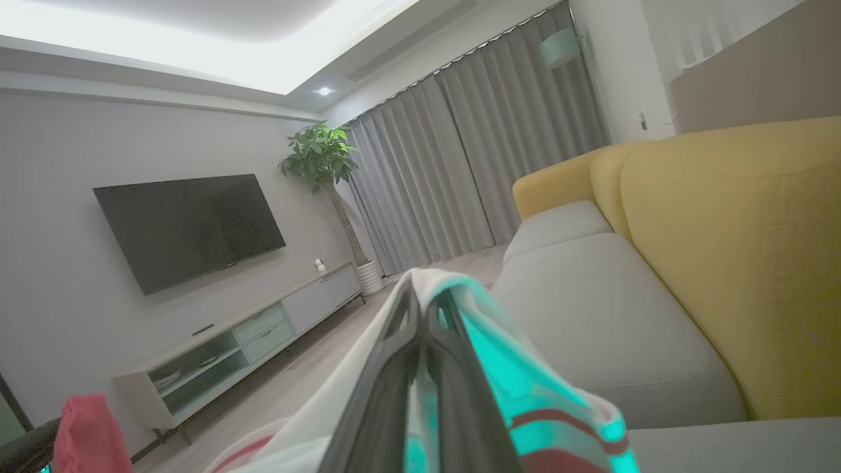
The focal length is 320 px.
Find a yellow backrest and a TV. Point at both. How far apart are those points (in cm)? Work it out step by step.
Yellow backrest: at (731, 191), depth: about 49.5 cm
TV: at (194, 225), depth: about 244.9 cm
Difference in the image plane: about 223.6 cm
Depth difference = 244.9 - 49.5 = 195.4 cm
Distance = sqrt(difference in the image plane^2 + depth difference^2) = sqrt(223.6^2 + 195.4^2) = 296.9 cm
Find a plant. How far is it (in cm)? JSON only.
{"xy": [319, 161], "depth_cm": 350.8}
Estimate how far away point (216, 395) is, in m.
2.01
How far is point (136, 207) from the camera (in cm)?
215.3
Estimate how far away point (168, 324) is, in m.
2.21
